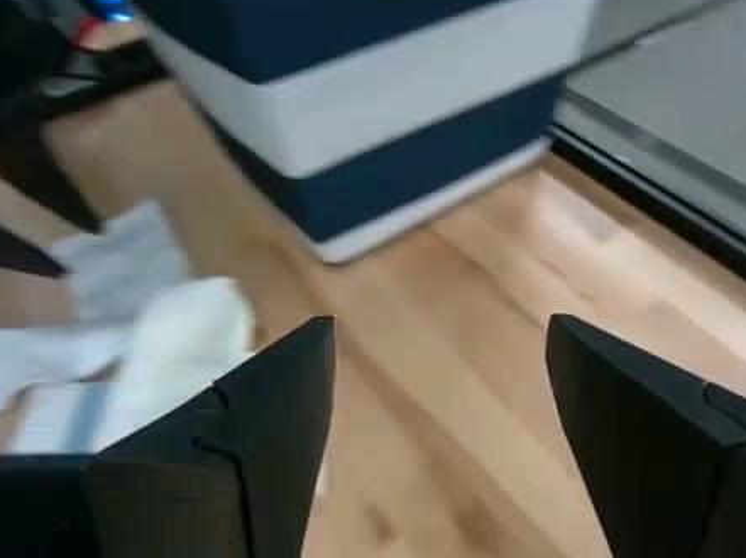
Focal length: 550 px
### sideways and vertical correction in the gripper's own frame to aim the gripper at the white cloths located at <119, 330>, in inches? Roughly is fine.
7 to the left / 4 down

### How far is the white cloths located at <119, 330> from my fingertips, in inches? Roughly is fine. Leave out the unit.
12

